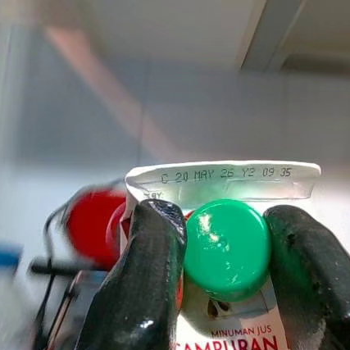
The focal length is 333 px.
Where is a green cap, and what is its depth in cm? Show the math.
Pixel: (226, 249)
Edges: (224, 300), (230, 199)
Size in the image = √((230 − 224)² + (300 − 199)²) = 101 px
Real size ≈ 2.8 cm
Depth = focal length × real size ÷ size in the image = 333 × 2.8 ÷ 101 = 9.2 cm
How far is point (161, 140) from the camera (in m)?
0.66
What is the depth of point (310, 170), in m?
0.11
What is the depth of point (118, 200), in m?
0.42
